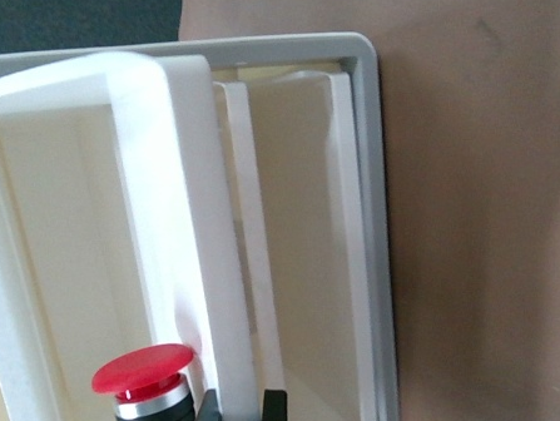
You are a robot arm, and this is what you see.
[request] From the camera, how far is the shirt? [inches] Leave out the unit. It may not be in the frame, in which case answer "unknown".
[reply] unknown
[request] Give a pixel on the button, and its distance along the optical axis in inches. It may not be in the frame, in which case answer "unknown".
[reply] [144, 379], 6.2 inches
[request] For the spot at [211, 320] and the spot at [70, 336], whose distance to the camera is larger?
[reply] spot at [70, 336]
